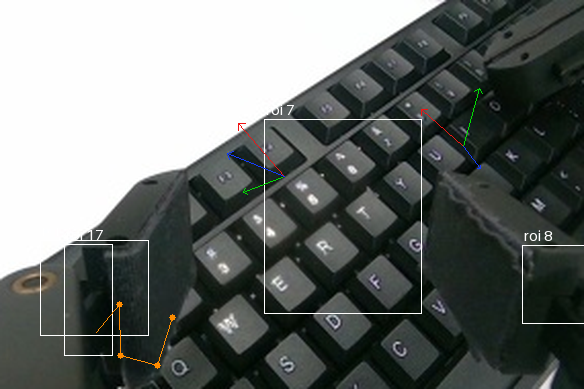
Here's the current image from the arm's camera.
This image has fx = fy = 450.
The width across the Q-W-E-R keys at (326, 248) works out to 16 millimeters.
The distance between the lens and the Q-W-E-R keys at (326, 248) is 140 millimeters.
